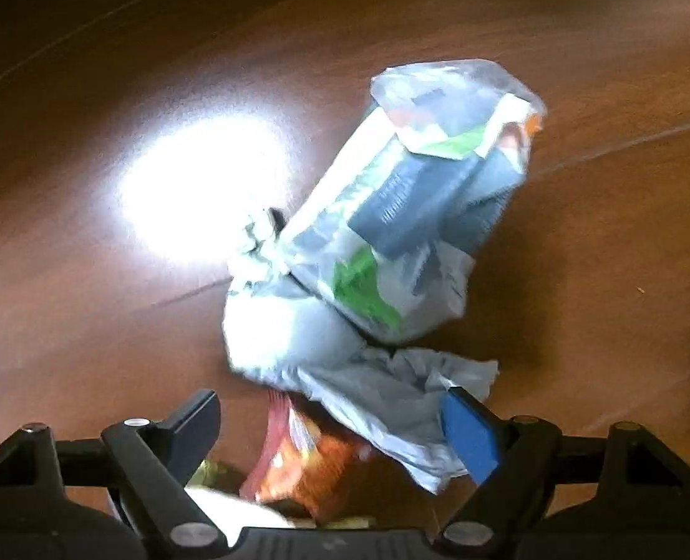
Q1. Along the viewing direction, how far away is the surface at 165,512? A rough figure will do. Say it as you would aloud.
A1. sixty-three millimetres

Q2. Need depth of the orange snack wrapper from the camera. A rough figure will do. Say it as you would aloud.
A2. one hundred eighty-three millimetres

Q3. Can you see whether the surface at 588,383 or the surface at 400,38 is farther from the camera?
A3. the surface at 588,383

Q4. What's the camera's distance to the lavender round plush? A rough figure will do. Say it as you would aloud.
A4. no lavender round plush in this image

